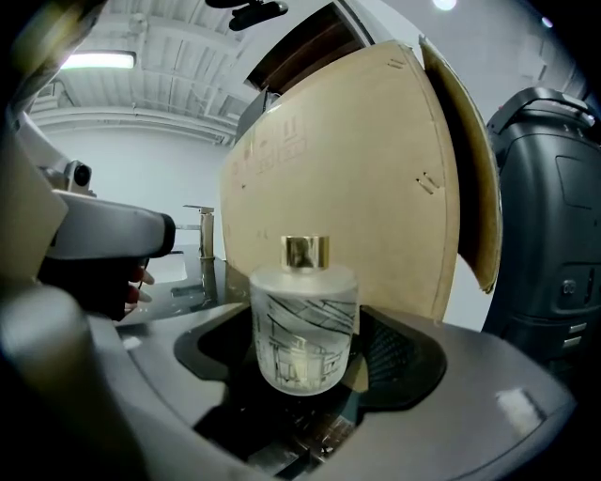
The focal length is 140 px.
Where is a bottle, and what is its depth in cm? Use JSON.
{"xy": [303, 301], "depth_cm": 5.3}
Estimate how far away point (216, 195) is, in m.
2.195
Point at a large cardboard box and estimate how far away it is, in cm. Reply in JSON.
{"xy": [351, 158], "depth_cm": 11.7}
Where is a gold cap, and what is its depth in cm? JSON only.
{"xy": [301, 251], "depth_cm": 6.6}
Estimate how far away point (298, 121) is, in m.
0.146
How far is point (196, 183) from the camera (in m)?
1.935
